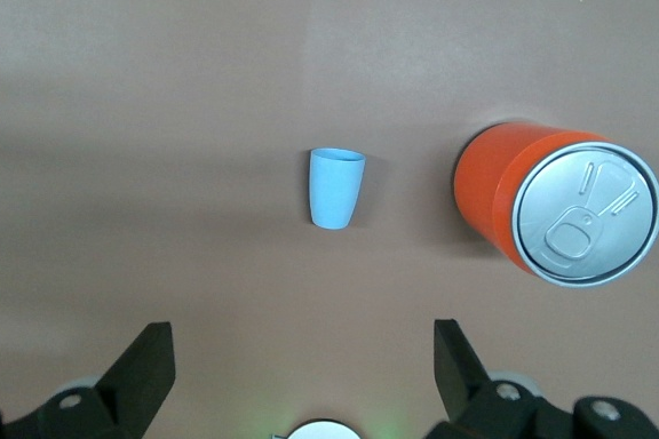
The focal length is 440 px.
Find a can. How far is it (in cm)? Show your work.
Pixel: (565, 199)
Edge pixels: (463, 153), (650, 246)
Size in pixels = √((650 − 463)² + (246 − 153)²) = 209 px
Physical size ≈ 24.8 cm
Depth = focal length × physical size ÷ size in pixels = 440 × 24.8 ÷ 209 = 52.2 cm
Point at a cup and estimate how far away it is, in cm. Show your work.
Pixel: (336, 169)
Edge pixels: (326, 227), (339, 148)
Size in pixels = √((339 − 326)² + (227 − 148)²) = 80 px
Physical size ≈ 11.9 cm
Depth = focal length × physical size ÷ size in pixels = 440 × 11.9 ÷ 80 = 65.5 cm
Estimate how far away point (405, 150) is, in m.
0.668
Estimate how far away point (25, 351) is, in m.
0.725
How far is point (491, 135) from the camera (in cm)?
62.2
